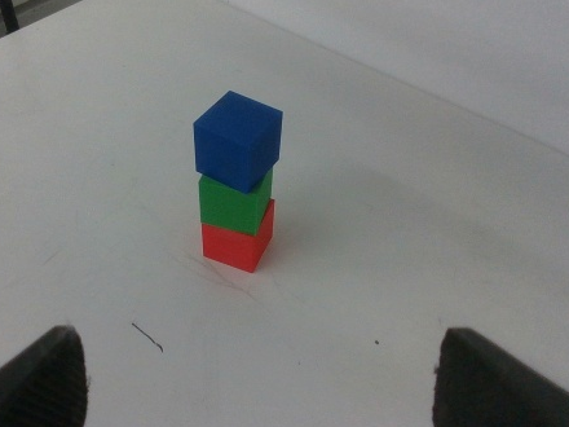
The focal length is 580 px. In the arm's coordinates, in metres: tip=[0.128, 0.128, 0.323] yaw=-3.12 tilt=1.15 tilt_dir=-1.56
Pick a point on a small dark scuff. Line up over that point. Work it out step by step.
Small dark scuff: at (146, 335)
Where the gripper would land: below the image
Gap right in the image: about -0.071 m
Gap up in the image: about 0.208 m
Image right, in the arm's axes = (cos(yaw), sin(yaw)) = (cos(-3.12), sin(-3.12)) = (-1.000, -0.022)
Image up, in the arm's axes = (-sin(yaw), cos(yaw)) = (0.022, -1.000)
Move = gap right * image right + gap up * image up = -0.071 * (-1.000, -0.022) + 0.208 * (0.022, -1.000) = (0.076, -0.206) m
Target = tip + move = (0.128, 0.128) + (0.076, -0.206) = (0.204, -0.078) m
Distance to move = sqrt(0.076^2 + (-0.206)^2) = 0.220 m
Already lined up (within 0.02 m)? 0.220 >= 0.02, so no
